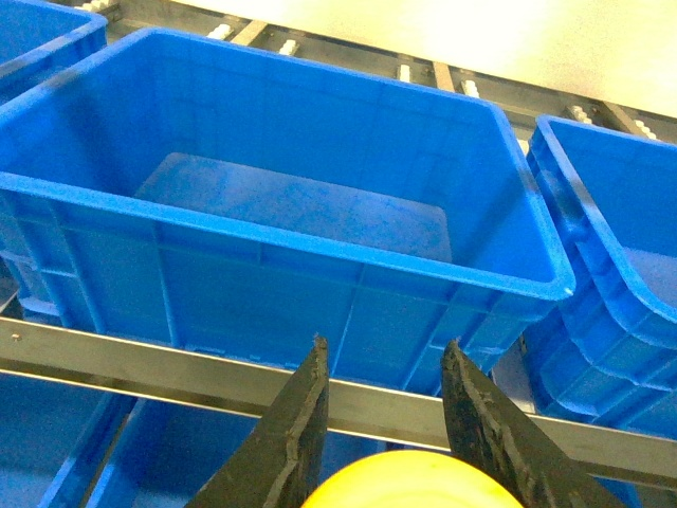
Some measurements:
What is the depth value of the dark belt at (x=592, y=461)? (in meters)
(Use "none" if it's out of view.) none
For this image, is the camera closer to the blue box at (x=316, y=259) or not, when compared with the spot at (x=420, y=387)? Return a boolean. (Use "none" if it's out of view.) true
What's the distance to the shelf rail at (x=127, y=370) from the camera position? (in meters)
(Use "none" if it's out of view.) 0.381
